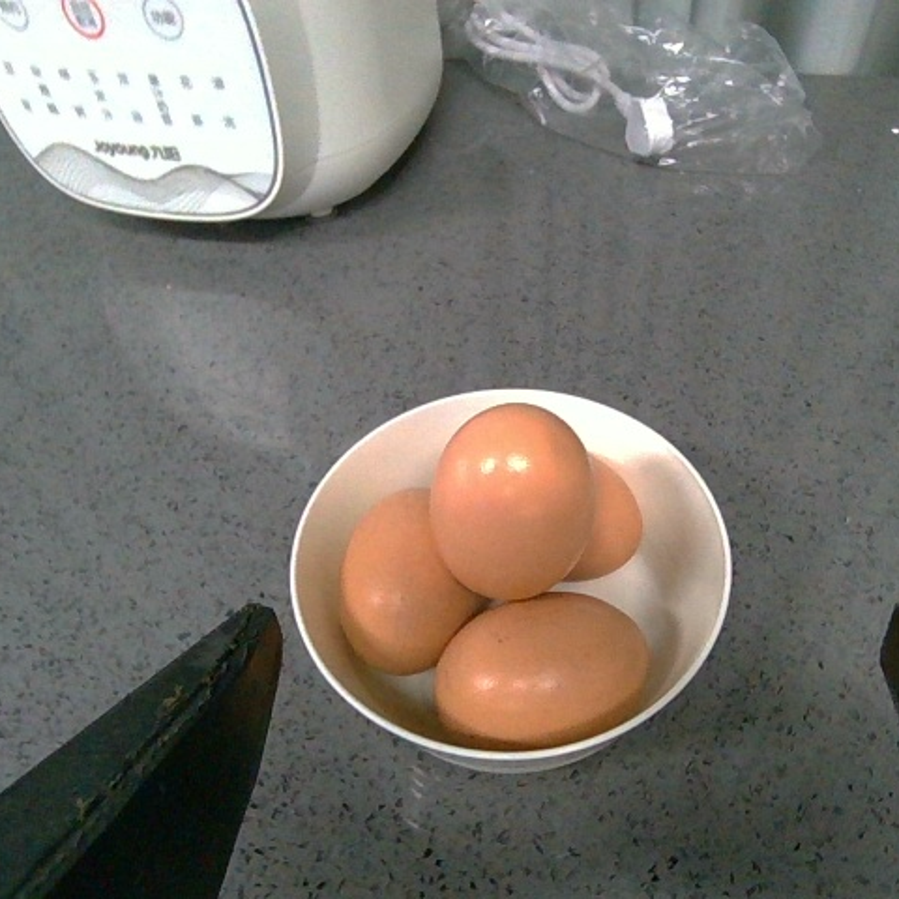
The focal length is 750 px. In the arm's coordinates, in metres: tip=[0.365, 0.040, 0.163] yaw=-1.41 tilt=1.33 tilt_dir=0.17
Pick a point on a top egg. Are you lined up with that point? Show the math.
Top egg: at (514, 487)
Where the gripper would land if lowered straight down: (556, 897)
Gap right in the image ≈ -0.008 m
Gap up in the image ≈ 0.062 m
Image right, in the arm's axes = (cos(yaw), sin(yaw)) = (cos(-1.41), sin(-1.41)) = (0.160, -0.987)
Image up, in the arm's axes = (-sin(yaw), cos(yaw)) = (0.987, 0.160)
Move = gap right · image right + gap up · image up = -0.008 · (0.160, -0.987) + 0.062 · (0.987, 0.160) = (0.060, 0.018) m
Target = tip + move = (0.365, 0.040) + (0.060, 0.018) = (0.425, 0.058) m
Distance to move = √(0.060² + 0.018²) = 0.063 m
Lined up (within 0.02 m)? 0.063 ≥ 0.02, so no
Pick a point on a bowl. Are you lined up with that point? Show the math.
Bowl: at (673, 589)
Where the gripper would land if lowered straight down: (556, 897)
Gap right in the image ≈ 0.036 m
Gap up in the image ≈ 0.074 m
Image right, in the arm's axes = (cos(yaw), sin(yaw)) = (cos(-1.41), sin(-1.41)) = (0.160, -0.987)
Image up, in the arm's axes = (-sin(yaw), cos(yaw)) = (0.987, 0.160)
Move = gap right · image right + gap up · image up = 0.036 · (0.160, -0.987) + 0.074 · (0.987, 0.160) = (0.079, -0.024) m
Target = tip + move = (0.365, 0.040) + (0.079, -0.024) = (0.444, 0.016) m
Distance to move = √(0.079² + (-0.024)²) = 0.083 m
Lined up (within 0.02 m)? 0.083 ≥ 0.02, so no
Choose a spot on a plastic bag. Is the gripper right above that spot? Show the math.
Plastic bag: at (667, 94)
Where the gripper would land if lowered straight down: (556, 897)
Gap right in the image ≈ 0.079 m
Gap up in the image ≈ 0.390 m
Image right, in the arm's axes = (cos(yaw), sin(yaw)) = (cos(-1.41), sin(-1.41)) = (0.160, -0.987)
Image up, in the arm's axes = (-sin(yaw), cos(yaw)) = (0.987, 0.160)
Move = gap right · image right + gap up · image up = 0.079 · (0.160, -0.987) + 0.390 · (0.987, 0.160) = (0.398, -0.016) m
Target = tip + move = (0.365, 0.040) + (0.398, -0.016) = (0.763, 0.024) m
Distance to move = √(0.398² + (-0.016)²) = 0.398 m
Lined up (within 0.02 m)? 0.398 ≥ 0.02, so no
